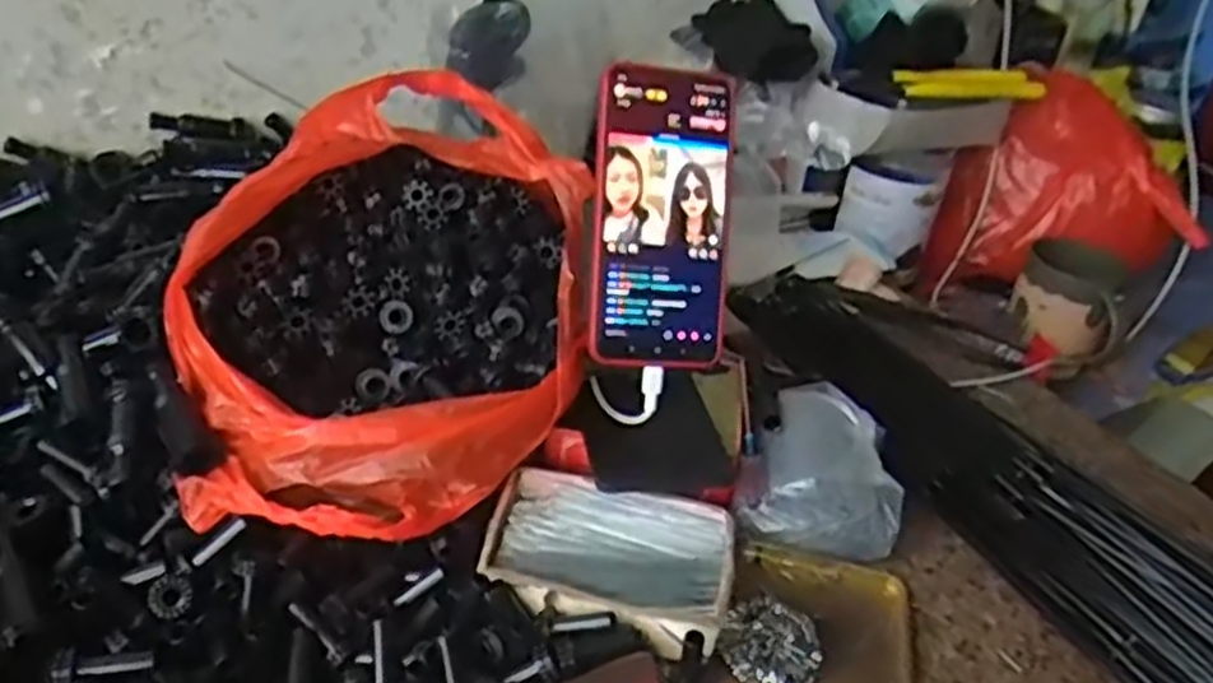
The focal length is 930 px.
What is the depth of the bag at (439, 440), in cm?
50.6
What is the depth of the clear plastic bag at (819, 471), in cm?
57.0
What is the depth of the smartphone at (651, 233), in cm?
51.2
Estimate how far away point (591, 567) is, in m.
0.485
